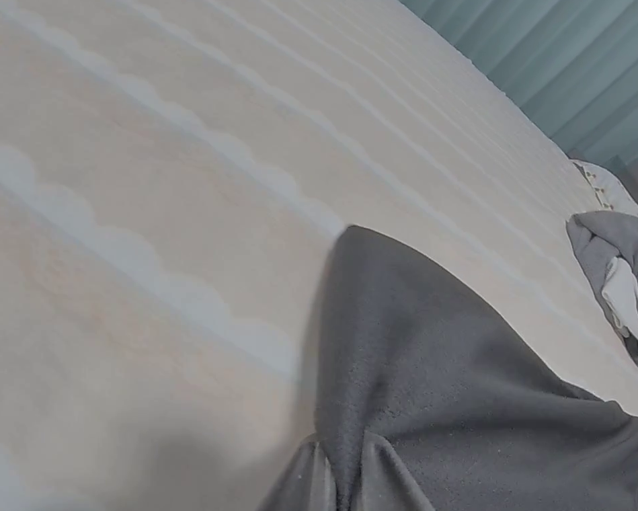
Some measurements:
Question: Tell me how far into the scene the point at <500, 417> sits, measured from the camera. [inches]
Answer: 5.6 in

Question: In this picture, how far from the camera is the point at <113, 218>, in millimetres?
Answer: 115 mm

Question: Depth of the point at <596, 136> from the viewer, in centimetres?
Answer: 129.5 cm

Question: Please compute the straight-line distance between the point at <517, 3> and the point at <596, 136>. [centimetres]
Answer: 71.7 cm

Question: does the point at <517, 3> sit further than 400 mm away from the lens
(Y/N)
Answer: Y

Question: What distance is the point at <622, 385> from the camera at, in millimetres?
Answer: 292 mm

